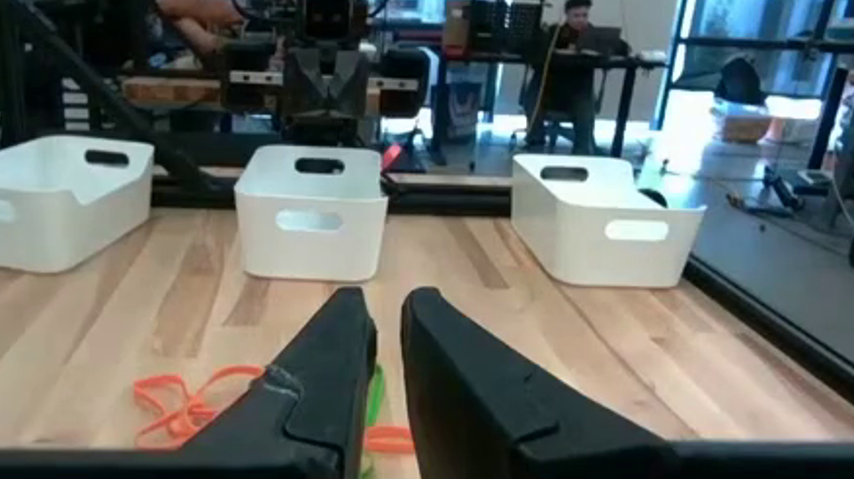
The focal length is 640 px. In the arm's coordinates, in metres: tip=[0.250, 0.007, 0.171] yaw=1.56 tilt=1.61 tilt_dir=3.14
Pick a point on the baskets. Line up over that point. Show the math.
Baskets: at (314, 205)
Spot straight below the gripper: below the picture
Error right in the picture ~ -0.025 m
Error up in the picture ~ 0.419 m
Picture right, in the arm's axes = (cos(yaw), sin(yaw)) = (cos(1.56), sin(1.56)) = (0.011, 1.000)
Picture up, in the arm's axes = (-sin(yaw), cos(yaw)) = (-1.000, 0.011)
Move = error right * picture right + error up * picture up = -0.025 * (0.011, 1.000) + 0.419 * (-1.000, 0.011) = (-0.419, -0.020) m
Target = tip + move = (0.250, 0.007) + (-0.419, -0.020) = (-0.169, -0.013) m
Length of the move = sqrt((-0.419)**2 + (-0.020)**2) = 0.419 m
Lined up already (within 0.02 m)? 0.419 >= 0.02, so no
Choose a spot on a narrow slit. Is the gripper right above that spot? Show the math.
Narrow slit: at (387, 304)
Spot straight below the gripper: below the picture
Error right in the picture ~ 0.041 m
Error up in the picture ~ 0.393 m
Picture right, in the arm's axes = (cos(yaw), sin(yaw)) = (cos(1.56), sin(1.56)) = (0.011, 1.000)
Picture up, in the arm's axes = (-sin(yaw), cos(yaw)) = (-1.000, 0.011)
Move = error right * picture right + error up * picture up = 0.041 * (0.011, 1.000) + 0.393 * (-1.000, 0.011) = (-0.393, 0.045) m
Target = tip + move = (0.250, 0.007) + (-0.393, 0.045) = (-0.143, 0.052) m
Length of the move = sqrt((-0.393)**2 + 0.045**2) = 0.396 m
Lined up (within 0.02 m)? 0.396 >= 0.02, so no
